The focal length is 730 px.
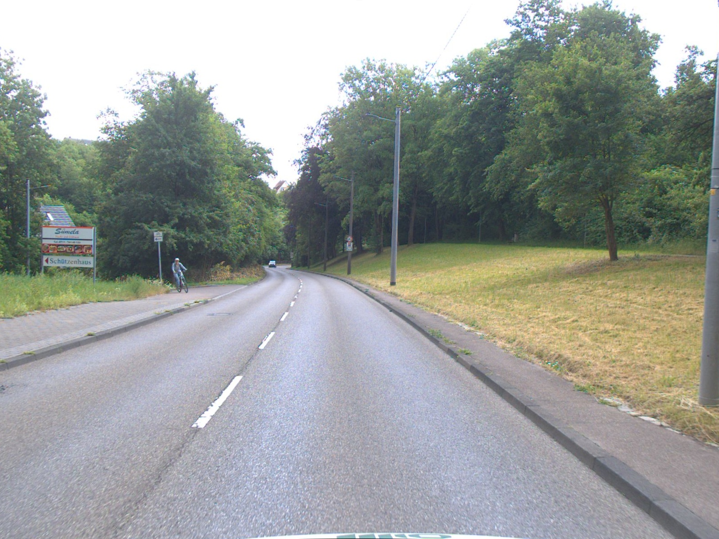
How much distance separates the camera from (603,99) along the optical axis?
2866cm

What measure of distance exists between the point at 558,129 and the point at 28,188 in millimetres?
45751

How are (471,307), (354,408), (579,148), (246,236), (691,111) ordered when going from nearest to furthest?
1. (354,408)
2. (471,307)
3. (691,111)
4. (579,148)
5. (246,236)

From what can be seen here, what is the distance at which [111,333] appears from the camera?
14.9 m

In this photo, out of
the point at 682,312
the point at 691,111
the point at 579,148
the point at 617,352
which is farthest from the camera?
the point at 579,148

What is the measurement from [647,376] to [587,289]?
12.2 metres

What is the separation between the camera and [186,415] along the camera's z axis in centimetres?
727

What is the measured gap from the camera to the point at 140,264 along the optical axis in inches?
1829

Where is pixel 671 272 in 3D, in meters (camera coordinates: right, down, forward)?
(9.38, 0.08, 21.88)

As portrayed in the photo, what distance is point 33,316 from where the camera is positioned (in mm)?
17757

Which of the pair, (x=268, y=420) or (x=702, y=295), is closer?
(x=268, y=420)

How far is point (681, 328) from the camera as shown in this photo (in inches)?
487

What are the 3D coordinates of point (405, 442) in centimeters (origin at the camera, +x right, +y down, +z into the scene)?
(40, 143, 632)

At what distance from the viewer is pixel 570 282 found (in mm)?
23398

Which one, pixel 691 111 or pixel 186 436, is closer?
pixel 186 436

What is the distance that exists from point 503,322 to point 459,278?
1969 cm

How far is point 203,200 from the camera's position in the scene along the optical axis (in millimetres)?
49087

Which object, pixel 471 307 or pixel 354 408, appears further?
pixel 471 307

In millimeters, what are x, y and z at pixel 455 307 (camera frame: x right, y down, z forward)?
(2714, 1030, 20410)

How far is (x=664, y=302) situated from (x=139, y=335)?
448 inches

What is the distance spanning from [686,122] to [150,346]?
70.6 feet

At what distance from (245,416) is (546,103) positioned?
26.3m

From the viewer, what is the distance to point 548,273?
28666 millimetres
